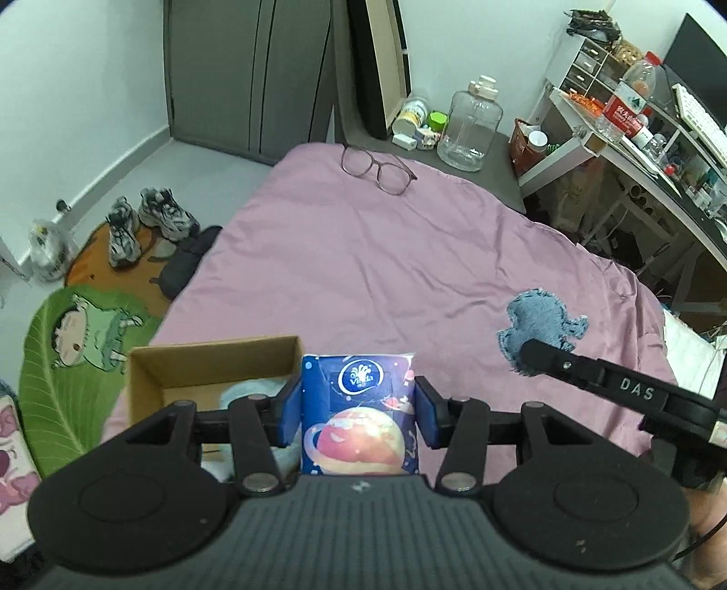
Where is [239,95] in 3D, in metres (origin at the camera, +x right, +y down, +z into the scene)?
(-0.463, -0.796, 1.066)

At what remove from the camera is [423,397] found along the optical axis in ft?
0.402

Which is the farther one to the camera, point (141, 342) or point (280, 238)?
point (141, 342)

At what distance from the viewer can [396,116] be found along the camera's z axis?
0.762 meters

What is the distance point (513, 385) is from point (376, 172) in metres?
0.406

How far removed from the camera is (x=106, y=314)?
0.773 meters

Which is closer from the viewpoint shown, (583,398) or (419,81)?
(583,398)

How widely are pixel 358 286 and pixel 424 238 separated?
14.1cm

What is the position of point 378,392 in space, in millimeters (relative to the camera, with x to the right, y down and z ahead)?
(7, 36, 131)

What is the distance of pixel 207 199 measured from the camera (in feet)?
3.664

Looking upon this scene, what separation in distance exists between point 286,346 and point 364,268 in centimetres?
19.7

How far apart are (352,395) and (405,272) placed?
0.348m

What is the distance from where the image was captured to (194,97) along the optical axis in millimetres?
1102

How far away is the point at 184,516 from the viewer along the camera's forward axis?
0.045m

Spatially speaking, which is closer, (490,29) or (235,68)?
(490,29)

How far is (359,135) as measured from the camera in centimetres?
69.4

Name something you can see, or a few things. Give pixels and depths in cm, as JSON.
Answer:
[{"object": "cardboard box", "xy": [214, 362], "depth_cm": 28.0}, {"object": "tissue pack", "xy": [358, 415], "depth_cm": 12.6}]

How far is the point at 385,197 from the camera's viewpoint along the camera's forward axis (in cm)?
53.5
